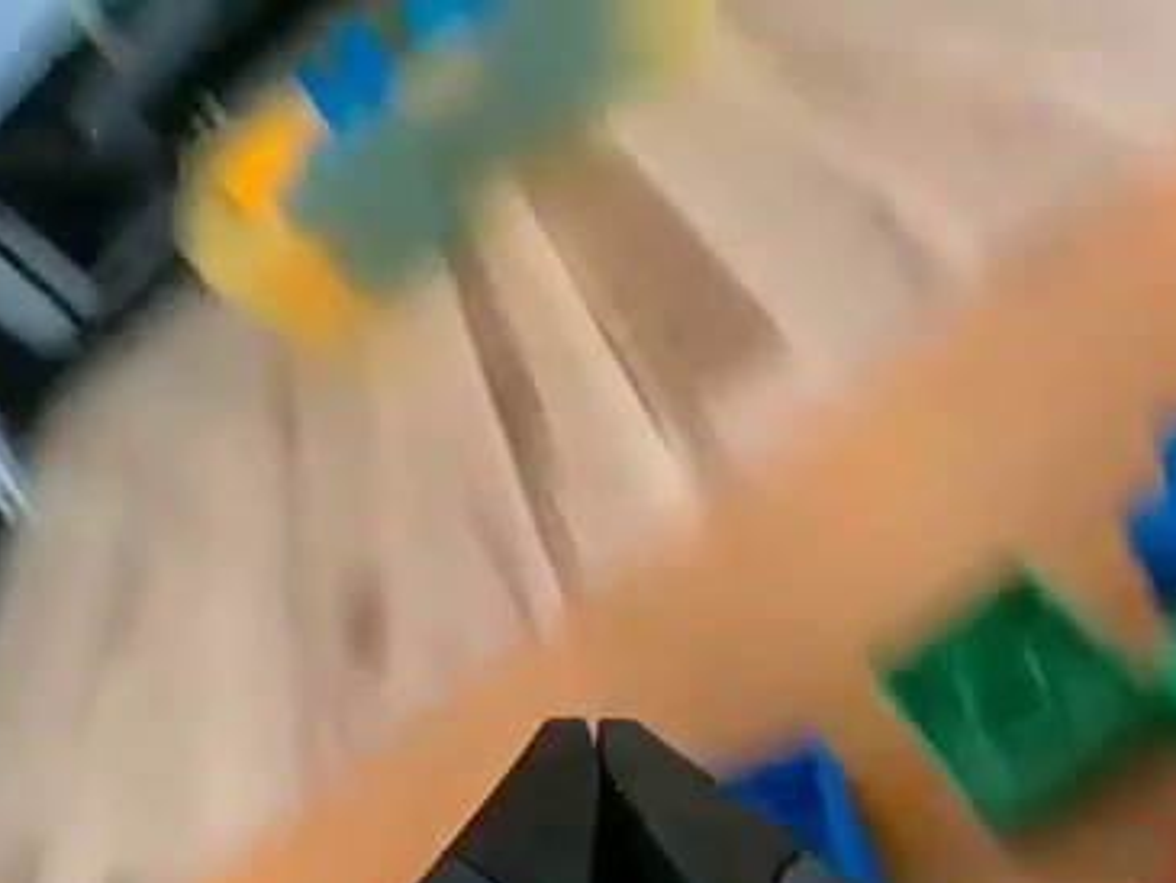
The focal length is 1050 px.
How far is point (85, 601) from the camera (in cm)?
48.2
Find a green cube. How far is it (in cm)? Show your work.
Position in the image: (1022, 704)
Edges: (961, 618), (1086, 782)
Size in pixels = sqrt((1086 - 961)^2 + (782 - 618)^2) = 206 px
Actual size: about 3.3 cm
Depth = focal length * actual size / size in pixels = 1050 * 3.3 / 206 = 16.8 cm
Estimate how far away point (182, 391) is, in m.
0.570
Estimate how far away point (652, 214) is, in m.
0.363
